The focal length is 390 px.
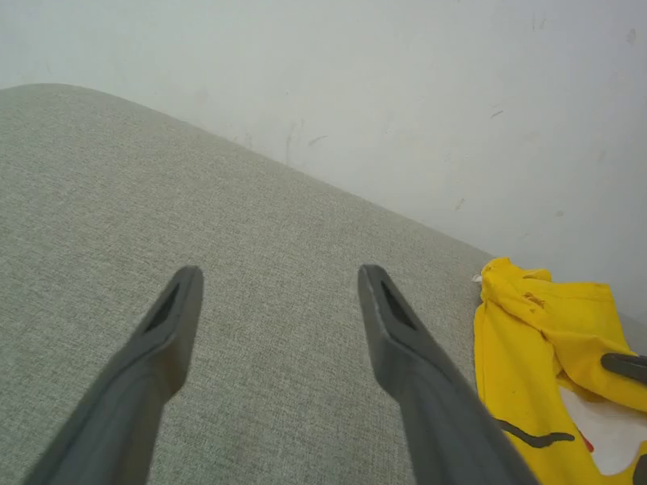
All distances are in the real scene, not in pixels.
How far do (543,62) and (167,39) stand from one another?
48.3 centimetres

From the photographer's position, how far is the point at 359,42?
49.3 cm

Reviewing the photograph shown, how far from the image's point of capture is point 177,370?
8.4 centimetres

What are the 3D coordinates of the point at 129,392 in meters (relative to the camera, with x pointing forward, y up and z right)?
(0.069, -0.026, -0.034)

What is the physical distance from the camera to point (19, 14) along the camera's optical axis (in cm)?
53.3

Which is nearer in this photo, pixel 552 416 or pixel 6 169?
pixel 552 416

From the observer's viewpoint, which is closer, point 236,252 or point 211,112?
point 236,252

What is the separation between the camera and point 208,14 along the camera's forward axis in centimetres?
50.0

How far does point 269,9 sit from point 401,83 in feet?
0.63

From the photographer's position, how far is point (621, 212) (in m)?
0.56

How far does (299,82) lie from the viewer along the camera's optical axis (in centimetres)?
53.2

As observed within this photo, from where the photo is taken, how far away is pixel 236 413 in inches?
7.46

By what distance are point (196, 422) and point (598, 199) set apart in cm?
58.0

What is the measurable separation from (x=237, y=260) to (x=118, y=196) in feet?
0.33

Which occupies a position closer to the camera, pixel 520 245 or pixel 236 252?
pixel 236 252

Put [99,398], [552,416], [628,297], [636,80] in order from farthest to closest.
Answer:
[628,297] → [636,80] → [552,416] → [99,398]

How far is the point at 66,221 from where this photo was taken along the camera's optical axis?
0.792ft

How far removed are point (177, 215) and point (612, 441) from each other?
29.6 centimetres

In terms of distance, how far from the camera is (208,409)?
0.19m

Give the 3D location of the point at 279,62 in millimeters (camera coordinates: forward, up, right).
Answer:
(521, 241, -60)

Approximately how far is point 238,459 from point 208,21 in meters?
0.52

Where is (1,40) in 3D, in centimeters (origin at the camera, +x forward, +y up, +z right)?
(56.0, 31.4, -50.2)

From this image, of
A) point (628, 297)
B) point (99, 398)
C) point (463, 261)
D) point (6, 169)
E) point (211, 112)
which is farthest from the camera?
point (628, 297)
